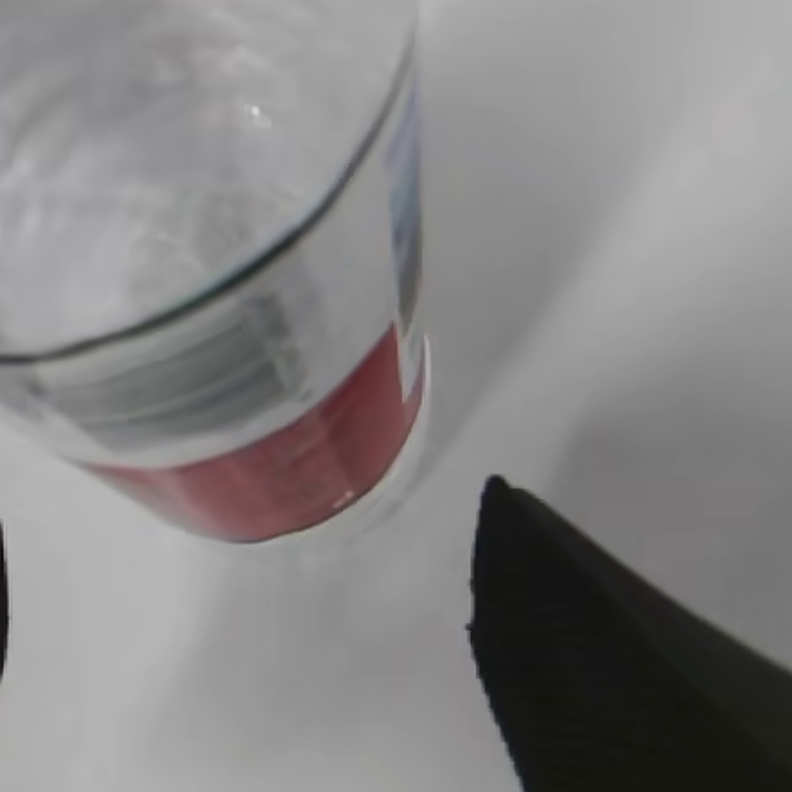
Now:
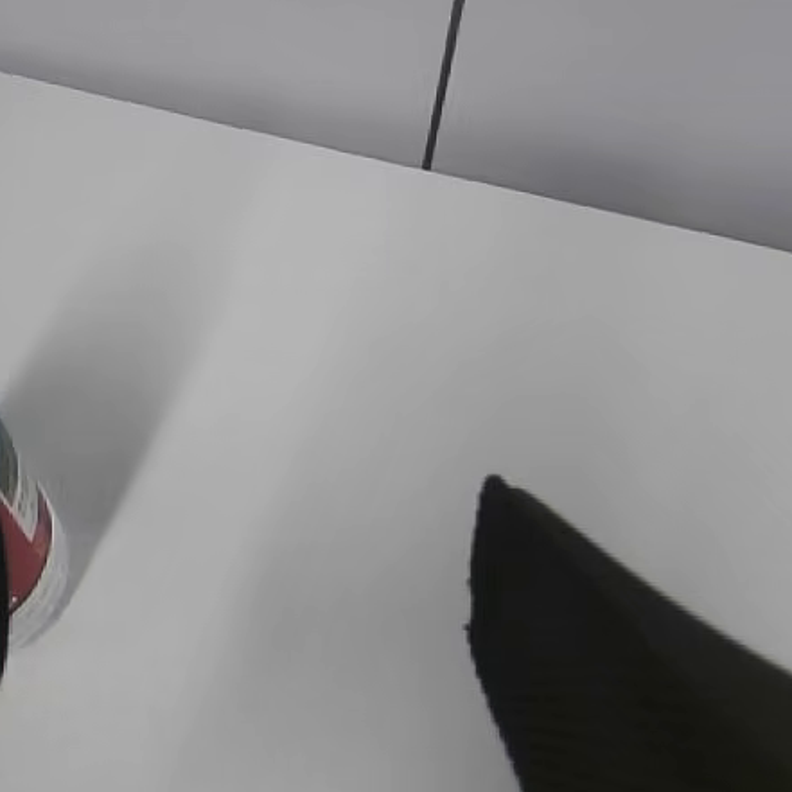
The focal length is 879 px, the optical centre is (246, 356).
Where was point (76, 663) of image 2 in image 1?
[415, 595]
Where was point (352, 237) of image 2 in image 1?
out of view
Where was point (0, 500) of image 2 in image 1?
[390, 330]
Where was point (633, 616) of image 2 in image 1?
on the gripper
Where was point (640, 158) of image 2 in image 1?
out of view
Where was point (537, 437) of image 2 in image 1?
out of view
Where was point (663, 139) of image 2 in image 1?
out of view
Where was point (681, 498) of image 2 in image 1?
out of view
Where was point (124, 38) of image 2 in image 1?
out of view
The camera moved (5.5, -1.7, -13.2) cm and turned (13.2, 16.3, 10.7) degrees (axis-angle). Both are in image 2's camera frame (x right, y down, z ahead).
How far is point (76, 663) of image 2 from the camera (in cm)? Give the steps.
Match in image 1: (415, 595)
Lens distortion: small
With the camera's turn undone = (415, 595) rotated by (-13.2, -16.3, -10.7) degrees = (231, 808)
Shift in x = 231 − 76 = 155 px
Pixels from centre = 231 − 246 = -15 px
Depth = (focal length × move right − pixels from centre × move ahead) ÷ shift = (879 × 5.5 − (-15) × (-13.2)) ÷ 155 = (4834.5 − 198) ÷ 155 = 4636.5 ÷ 155 = 29.9 cm
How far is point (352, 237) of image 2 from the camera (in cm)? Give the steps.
Match in image 1: out of view, so can't triangulate
Estimated depth ≈ 40.8 cm
